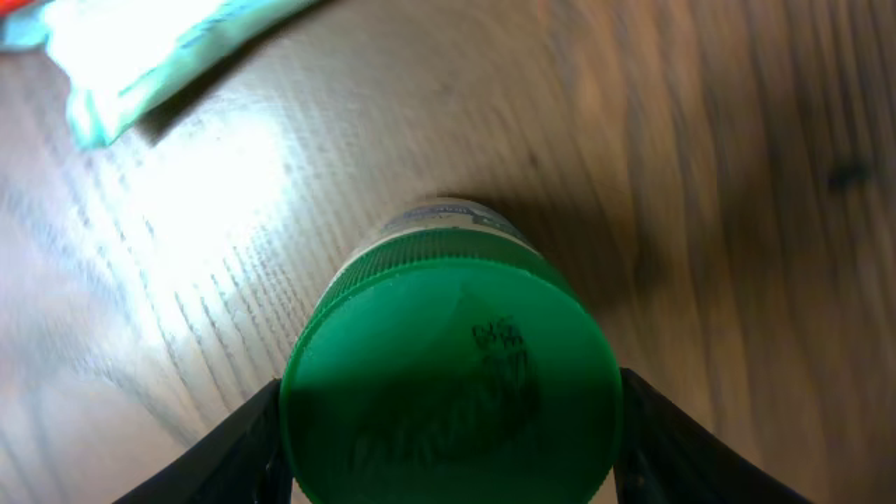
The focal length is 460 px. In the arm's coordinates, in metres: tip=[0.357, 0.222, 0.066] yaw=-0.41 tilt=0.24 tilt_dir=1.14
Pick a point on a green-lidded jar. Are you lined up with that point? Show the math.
Green-lidded jar: at (452, 391)
Where the gripper would land: (442, 416)
Error right in the picture ≈ 0.002 m
Error up in the picture ≈ 0.011 m
Picture right, in the arm's axes = (cos(yaw), sin(yaw)) = (cos(-0.41), sin(-0.41)) = (0.917, -0.399)
Picture up, in the arm's axes = (-sin(yaw), cos(yaw)) = (0.399, 0.917)
Move = error right · picture right + error up · picture up = 0.002 · (0.917, -0.399) + 0.011 · (0.399, 0.917) = (0.006, 0.009) m
New position = tip + move = (0.357, 0.222) + (0.006, 0.009) = (0.363, 0.231) m
Length of the move = √(0.006² + 0.009²) = 0.011 m
Lined up (within 0.02 m)? 0.011 < 0.02, so yes
